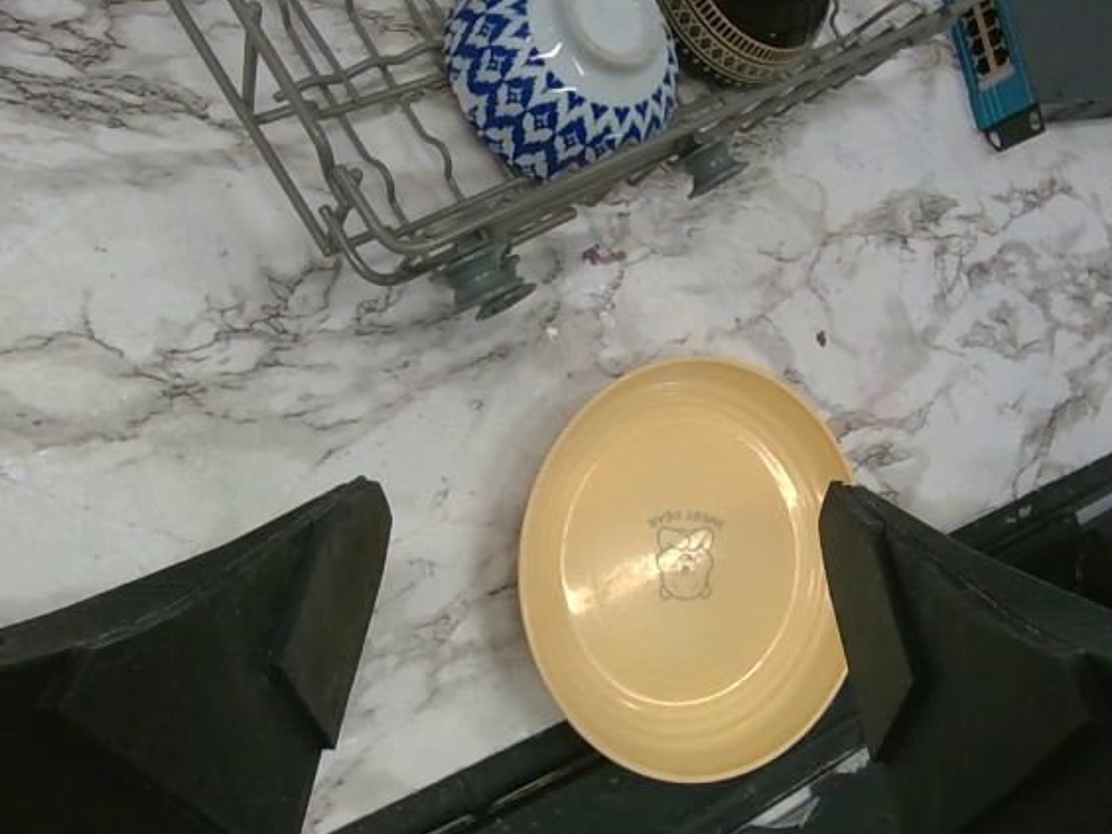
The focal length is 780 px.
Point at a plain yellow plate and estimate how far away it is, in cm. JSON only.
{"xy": [677, 608], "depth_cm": 38.4}
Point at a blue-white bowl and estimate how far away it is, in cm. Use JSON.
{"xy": [562, 69], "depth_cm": 32.8}
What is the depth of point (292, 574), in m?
0.11
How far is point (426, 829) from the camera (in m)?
0.32
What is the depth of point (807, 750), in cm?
41.6
